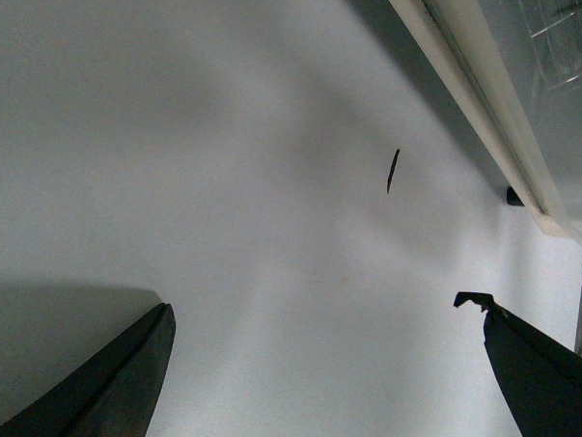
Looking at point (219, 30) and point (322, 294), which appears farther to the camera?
point (322, 294)

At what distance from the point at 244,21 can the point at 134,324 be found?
0.09 metres

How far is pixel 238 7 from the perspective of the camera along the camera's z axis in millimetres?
111

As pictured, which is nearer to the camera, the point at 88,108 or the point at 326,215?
the point at 88,108

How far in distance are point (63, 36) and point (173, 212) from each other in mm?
46

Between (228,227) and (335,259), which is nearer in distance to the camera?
(228,227)

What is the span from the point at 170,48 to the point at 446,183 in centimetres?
17.7

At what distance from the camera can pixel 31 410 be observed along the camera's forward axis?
6.3cm

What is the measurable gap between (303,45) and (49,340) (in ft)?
0.38

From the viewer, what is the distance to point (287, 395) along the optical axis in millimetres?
131

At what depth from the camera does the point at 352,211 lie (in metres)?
0.16

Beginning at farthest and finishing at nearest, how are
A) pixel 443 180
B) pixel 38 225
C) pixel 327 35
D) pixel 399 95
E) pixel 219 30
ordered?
pixel 443 180 → pixel 399 95 → pixel 327 35 → pixel 219 30 → pixel 38 225

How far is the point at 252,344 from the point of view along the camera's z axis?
4.72 inches

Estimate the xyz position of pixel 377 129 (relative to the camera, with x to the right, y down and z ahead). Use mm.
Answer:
(38, -39, 170)

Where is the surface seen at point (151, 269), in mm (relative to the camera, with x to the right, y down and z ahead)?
(-36, 13, 98)

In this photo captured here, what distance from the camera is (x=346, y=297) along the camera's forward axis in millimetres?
156

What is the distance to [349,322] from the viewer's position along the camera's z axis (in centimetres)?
15.8

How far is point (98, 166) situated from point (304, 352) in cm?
9.2

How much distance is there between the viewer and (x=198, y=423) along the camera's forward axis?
0.348 ft

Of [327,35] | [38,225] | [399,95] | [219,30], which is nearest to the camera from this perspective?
[38,225]

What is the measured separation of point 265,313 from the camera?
0.12 metres

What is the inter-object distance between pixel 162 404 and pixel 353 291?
0.286 ft

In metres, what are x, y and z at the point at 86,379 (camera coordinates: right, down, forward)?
(-0.038, 0.030, 0.069)
